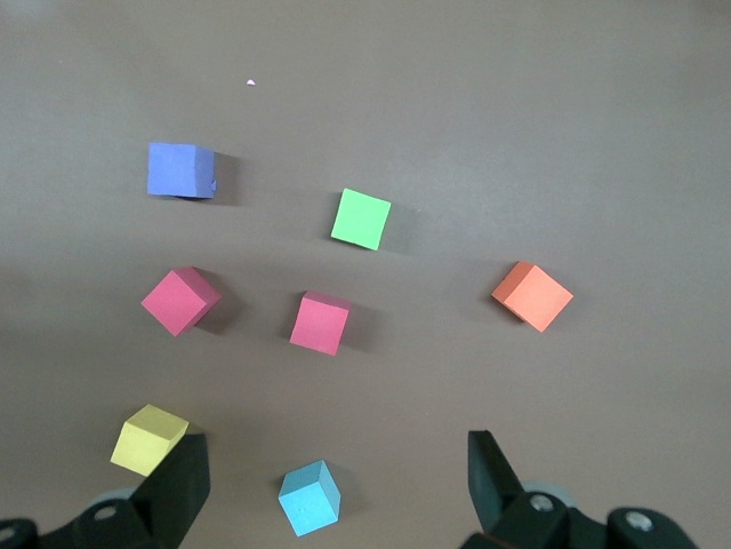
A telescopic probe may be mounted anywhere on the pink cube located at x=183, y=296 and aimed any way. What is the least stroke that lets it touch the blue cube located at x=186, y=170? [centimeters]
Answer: 8.8 cm
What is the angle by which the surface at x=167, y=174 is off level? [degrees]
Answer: 1°
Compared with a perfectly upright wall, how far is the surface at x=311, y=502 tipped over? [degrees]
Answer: 88°
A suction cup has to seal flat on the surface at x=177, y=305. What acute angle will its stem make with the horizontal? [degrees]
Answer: 89°
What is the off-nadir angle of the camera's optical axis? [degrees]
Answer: 7°
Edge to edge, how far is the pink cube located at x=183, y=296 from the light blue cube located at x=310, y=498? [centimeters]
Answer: 23.8 cm
